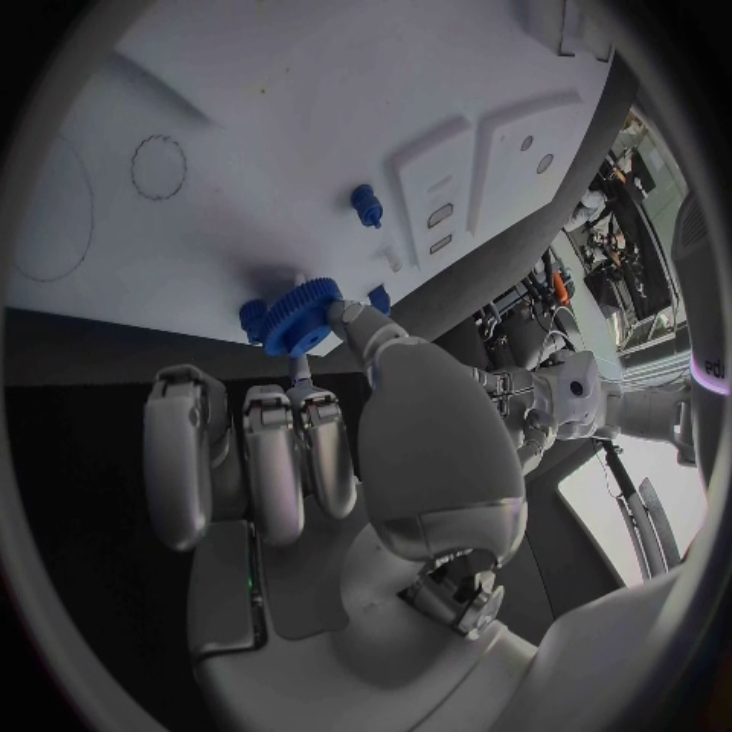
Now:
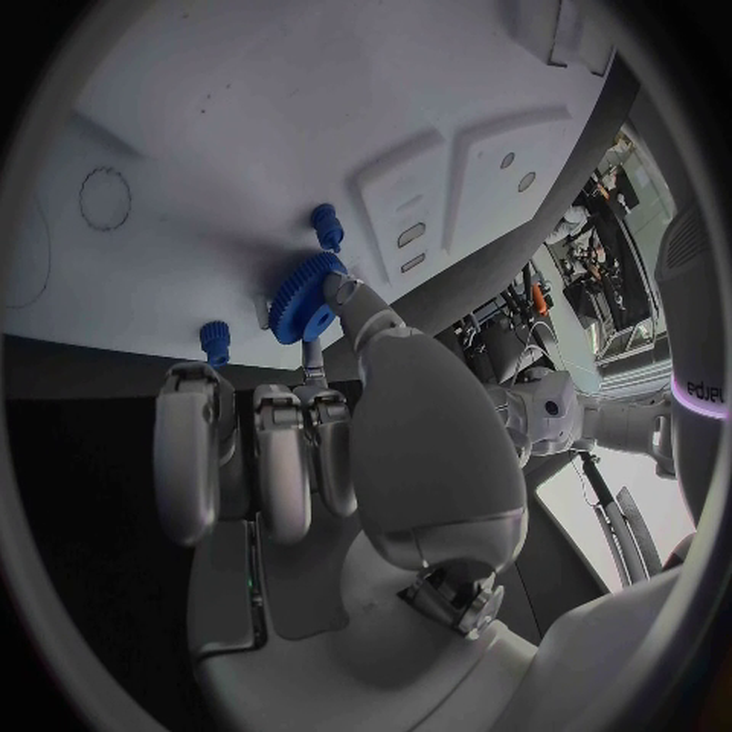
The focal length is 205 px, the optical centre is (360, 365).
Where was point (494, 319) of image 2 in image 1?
[515, 309]
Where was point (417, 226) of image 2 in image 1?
[446, 207]
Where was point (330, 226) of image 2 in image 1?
[370, 204]
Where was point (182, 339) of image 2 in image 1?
[222, 318]
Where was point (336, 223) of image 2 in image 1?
[375, 201]
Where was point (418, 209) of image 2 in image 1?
[447, 190]
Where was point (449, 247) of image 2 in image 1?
[474, 229]
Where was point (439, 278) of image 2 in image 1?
[464, 262]
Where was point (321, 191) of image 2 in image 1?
[360, 172]
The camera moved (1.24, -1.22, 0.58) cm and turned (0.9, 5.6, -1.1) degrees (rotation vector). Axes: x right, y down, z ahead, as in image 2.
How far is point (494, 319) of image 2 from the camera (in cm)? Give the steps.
In image 1: (515, 309)
Lens distortion: too large to triangulate
Depth ≈ 138.1 cm
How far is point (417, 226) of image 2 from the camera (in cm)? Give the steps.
In image 1: (446, 207)
Lens distortion: too large to triangulate
Depth ≈ 12.6 cm
